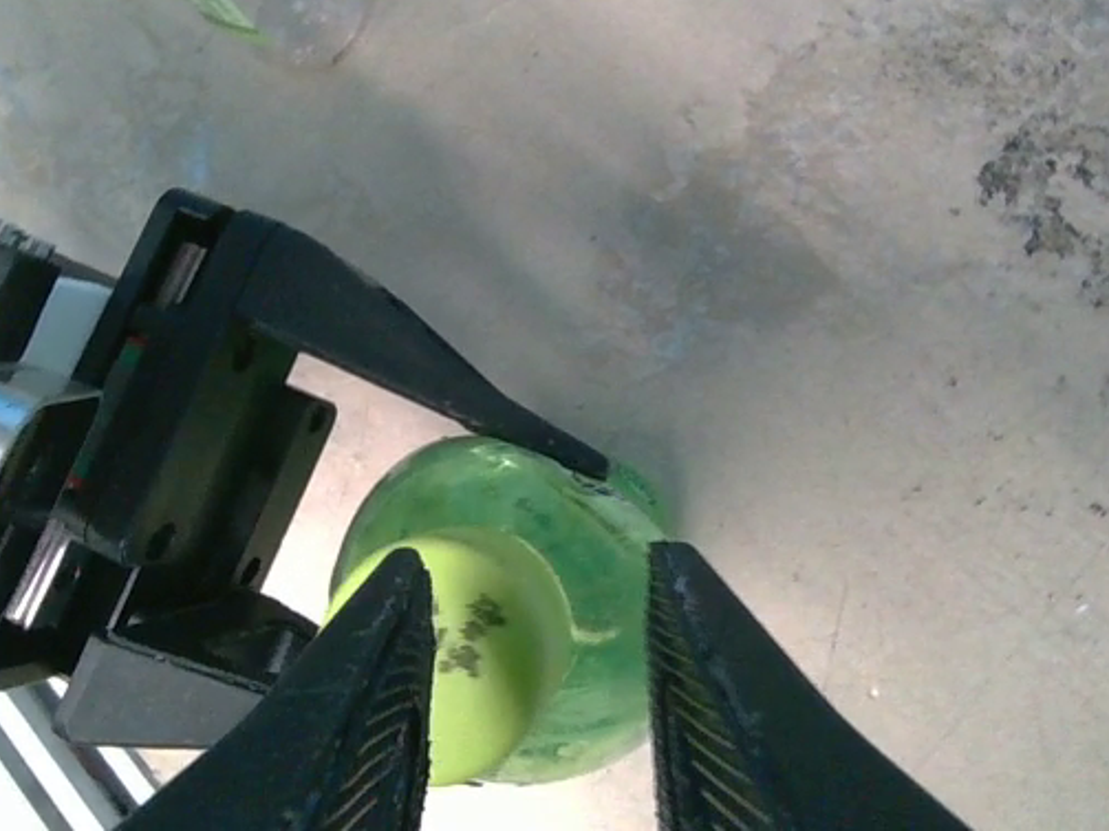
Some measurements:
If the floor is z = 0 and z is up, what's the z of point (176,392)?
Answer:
18.2 centimetres.
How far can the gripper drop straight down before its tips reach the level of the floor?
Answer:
23.2 centimetres.
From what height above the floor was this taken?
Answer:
33.2 centimetres.
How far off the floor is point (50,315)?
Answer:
19.3 centimetres.
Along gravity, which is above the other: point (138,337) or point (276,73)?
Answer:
Point (138,337).
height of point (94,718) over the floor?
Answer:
17.7 centimetres.
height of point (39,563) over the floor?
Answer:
17.9 centimetres.
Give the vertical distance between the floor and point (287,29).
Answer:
2.5 centimetres.
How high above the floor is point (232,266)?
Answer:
18.1 centimetres.
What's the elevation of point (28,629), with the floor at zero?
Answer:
17.6 centimetres.
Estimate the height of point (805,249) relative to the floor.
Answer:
0.0 centimetres.
